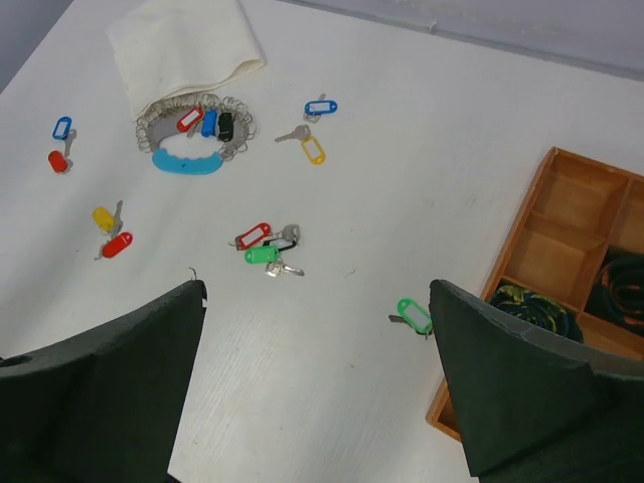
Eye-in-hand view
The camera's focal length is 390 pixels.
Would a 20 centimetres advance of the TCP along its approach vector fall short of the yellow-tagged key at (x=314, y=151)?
Yes.
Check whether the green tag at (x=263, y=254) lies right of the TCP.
No.
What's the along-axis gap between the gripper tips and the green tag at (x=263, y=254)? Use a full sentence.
The along-axis distance from the fingertips to the green tag at (x=263, y=254) works out to 23.6 centimetres.
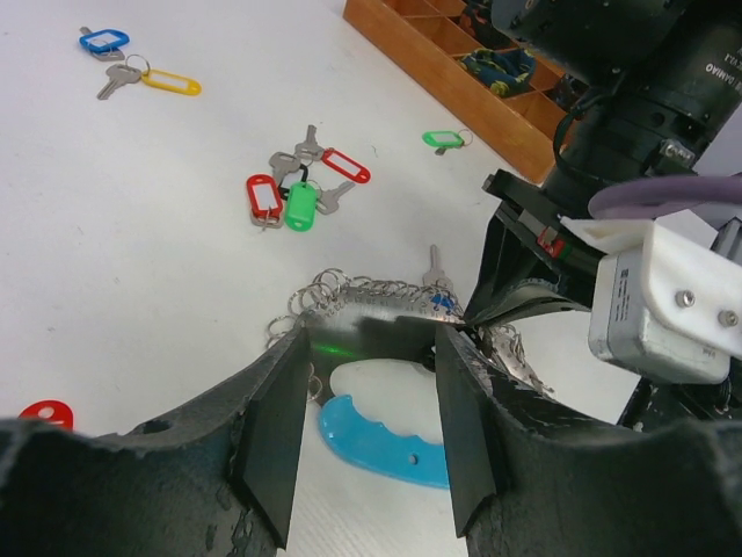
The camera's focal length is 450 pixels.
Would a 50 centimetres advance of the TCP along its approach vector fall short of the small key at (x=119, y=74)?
No.
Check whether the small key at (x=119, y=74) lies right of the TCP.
No.
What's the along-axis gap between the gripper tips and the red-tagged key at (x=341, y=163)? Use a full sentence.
The along-axis distance from the fingertips to the red-tagged key at (x=341, y=163) works out to 25.9 centimetres.
